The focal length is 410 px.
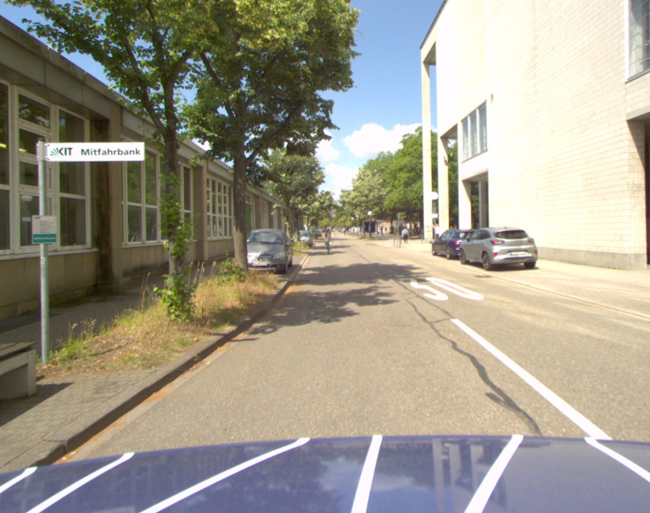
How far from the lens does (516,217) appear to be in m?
19.4

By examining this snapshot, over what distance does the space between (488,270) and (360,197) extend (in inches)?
1525

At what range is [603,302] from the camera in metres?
8.56

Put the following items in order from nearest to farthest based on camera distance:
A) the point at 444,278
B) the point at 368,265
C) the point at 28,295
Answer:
1. the point at 28,295
2. the point at 444,278
3. the point at 368,265

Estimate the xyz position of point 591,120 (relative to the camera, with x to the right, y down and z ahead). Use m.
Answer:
(9.44, -4.77, 13.20)

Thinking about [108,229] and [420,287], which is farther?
[420,287]

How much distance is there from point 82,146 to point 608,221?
15311 mm

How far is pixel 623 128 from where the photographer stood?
38.2 feet

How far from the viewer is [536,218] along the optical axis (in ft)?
57.2

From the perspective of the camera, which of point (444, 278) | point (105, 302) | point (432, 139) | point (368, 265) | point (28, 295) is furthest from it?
point (432, 139)

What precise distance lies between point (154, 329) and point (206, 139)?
5109mm

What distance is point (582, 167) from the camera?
548 inches

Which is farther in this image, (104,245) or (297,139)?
(297,139)

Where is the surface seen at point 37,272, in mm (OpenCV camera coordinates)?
(-5412, 265, 8828)

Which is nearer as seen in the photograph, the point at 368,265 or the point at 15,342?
the point at 15,342

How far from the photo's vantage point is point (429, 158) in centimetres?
3818

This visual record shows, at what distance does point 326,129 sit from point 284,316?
500 cm

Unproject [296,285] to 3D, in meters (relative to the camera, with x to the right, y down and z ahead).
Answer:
(-0.77, 0.88, 13.27)

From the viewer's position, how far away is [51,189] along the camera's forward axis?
942cm

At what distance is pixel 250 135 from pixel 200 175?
702cm

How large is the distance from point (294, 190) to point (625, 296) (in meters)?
19.2

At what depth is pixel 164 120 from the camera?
6.38 m

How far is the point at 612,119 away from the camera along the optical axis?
12.1 meters
